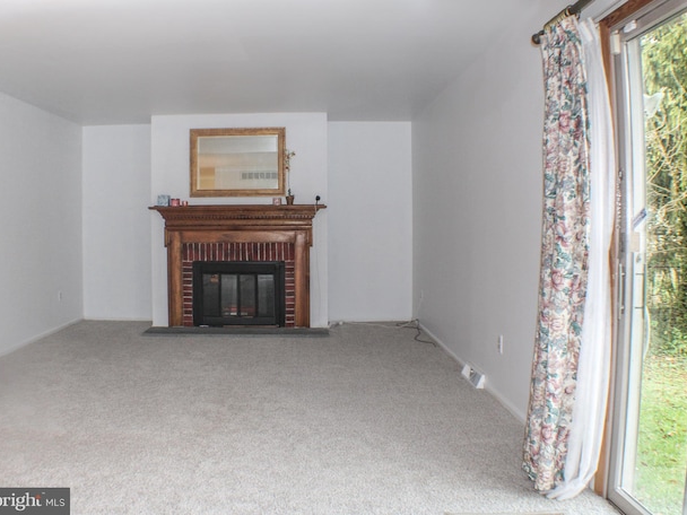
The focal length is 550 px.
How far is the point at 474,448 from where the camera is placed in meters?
2.70

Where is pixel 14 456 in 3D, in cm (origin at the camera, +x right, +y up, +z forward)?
(-155, -94, 259)

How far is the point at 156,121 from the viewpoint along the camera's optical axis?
18.8 ft

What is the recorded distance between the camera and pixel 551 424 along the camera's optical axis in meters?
2.16

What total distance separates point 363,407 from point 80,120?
14.8ft

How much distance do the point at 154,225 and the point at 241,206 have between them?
1071 mm

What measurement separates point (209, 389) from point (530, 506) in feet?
7.38

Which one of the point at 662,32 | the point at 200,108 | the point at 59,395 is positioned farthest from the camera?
the point at 200,108

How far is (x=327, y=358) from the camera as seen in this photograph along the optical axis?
454 centimetres

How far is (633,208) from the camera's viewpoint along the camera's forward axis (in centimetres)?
213

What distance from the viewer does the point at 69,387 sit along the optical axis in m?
3.70

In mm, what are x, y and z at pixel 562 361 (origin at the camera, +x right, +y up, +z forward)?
(860, -411, 2157)

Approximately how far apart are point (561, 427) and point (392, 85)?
126 inches

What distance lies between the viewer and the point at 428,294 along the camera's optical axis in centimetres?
550

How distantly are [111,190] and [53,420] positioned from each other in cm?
369

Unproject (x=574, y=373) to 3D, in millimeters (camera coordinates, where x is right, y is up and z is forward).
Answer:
(911, -457, 2160)

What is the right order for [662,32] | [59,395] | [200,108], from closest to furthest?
[662,32], [59,395], [200,108]

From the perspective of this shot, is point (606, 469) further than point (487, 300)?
No

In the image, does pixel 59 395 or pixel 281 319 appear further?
pixel 281 319

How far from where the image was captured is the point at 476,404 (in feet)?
11.0

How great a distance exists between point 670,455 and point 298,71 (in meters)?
3.38

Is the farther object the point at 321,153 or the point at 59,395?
the point at 321,153

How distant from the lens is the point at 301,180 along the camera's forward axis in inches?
227
